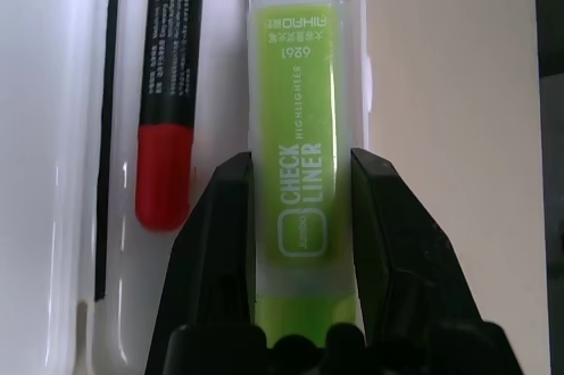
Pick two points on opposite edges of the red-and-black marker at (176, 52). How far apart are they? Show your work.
True size ≈ 1.7 cm
Edge pixels: (145, 51), (198, 54)
Size in pixels = √((198 − 145)² + (54 − 51)²) = 53 px
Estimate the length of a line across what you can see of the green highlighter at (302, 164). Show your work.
True size ≈ 2.3 cm
Edge pixels: (255, 165), (350, 163)
Size in pixels = √((350 − 255)² + (165 − 163)²) = 95 px
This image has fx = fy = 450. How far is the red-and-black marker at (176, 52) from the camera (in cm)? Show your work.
Depth = focal length × true size / size in pixels = 450 × 1.7 / 53 = 14.4 cm
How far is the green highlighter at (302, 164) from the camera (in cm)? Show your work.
Depth = focal length × true size / size in pixels = 450 × 2.3 / 95 = 10.9 cm
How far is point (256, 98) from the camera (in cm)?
11.5
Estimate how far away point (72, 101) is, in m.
0.14
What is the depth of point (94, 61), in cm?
14.3
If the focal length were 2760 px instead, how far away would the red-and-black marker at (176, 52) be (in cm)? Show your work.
Depth = focal length × true size / size in pixels = 2760 × 1.7 / 53 = 88.5 cm
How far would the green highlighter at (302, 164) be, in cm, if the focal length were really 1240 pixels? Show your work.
Depth = focal length × true size / size in pixels = 1240 × 2.3 / 95 = 30.0 cm
